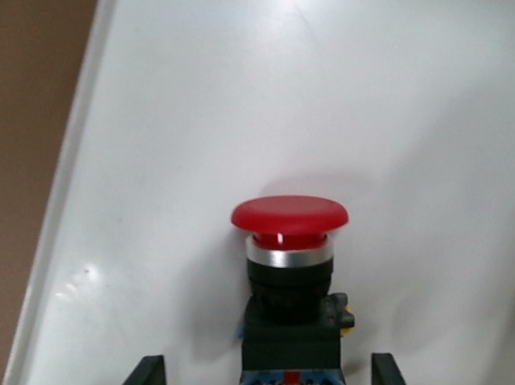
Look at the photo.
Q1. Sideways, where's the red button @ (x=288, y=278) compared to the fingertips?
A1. 0.8 cm right

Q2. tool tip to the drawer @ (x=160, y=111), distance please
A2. About 10.5 cm

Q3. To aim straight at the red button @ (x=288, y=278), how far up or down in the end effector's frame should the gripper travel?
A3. 4.0 cm up

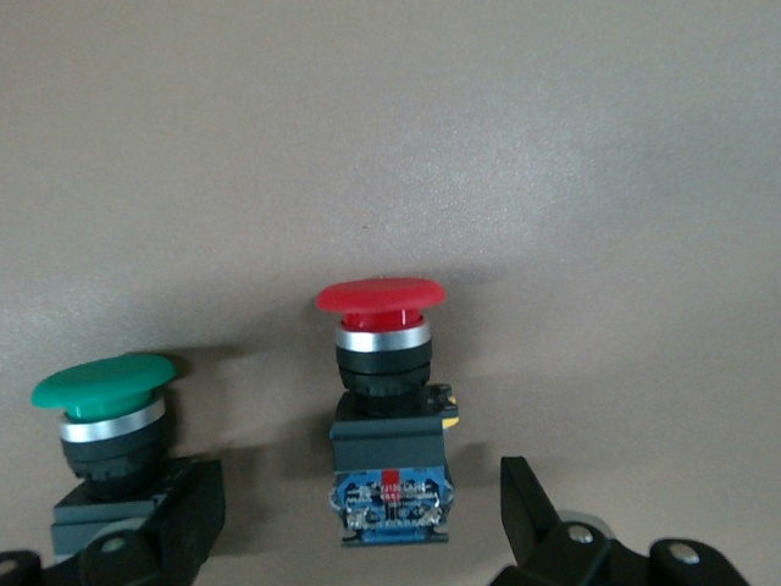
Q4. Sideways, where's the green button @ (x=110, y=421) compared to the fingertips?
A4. 7.5 cm left

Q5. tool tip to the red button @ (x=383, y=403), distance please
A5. About 3.2 cm

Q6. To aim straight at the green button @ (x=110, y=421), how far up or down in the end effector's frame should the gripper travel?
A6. 2.4 cm up

